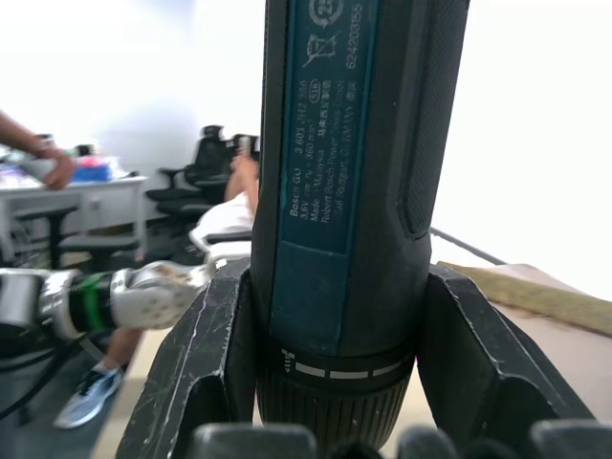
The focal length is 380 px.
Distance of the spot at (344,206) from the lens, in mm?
61 mm
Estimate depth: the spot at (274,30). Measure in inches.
2.4 in
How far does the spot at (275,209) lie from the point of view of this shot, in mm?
66 mm
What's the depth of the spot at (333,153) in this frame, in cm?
6.0 cm
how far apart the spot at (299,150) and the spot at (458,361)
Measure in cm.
4.6 cm
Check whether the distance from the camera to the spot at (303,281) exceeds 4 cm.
yep
